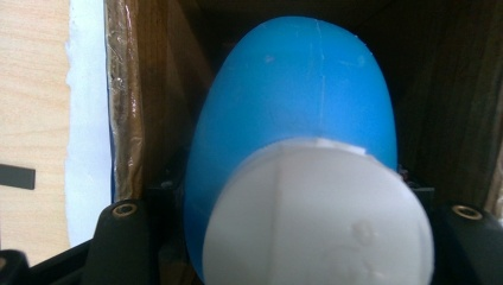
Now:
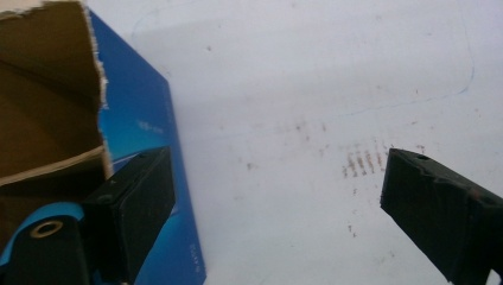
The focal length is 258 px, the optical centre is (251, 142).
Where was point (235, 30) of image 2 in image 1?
out of view
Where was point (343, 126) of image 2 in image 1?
out of view
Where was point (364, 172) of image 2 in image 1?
out of view
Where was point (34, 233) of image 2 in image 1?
on the gripper
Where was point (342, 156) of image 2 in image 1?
out of view
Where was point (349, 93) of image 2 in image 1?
out of view
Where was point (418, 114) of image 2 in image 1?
out of view
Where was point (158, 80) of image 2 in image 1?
out of view
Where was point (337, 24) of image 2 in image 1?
out of view
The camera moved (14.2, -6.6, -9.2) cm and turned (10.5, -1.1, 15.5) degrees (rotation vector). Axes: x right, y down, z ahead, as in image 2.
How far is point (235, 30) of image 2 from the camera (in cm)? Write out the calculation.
Same point in image 1: out of view, so can't triangulate
Depth by eye ~ 32.6 cm
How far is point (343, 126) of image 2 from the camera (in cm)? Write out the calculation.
Same point in image 1: out of view, so can't triangulate
Depth by eye ~ 31.8 cm
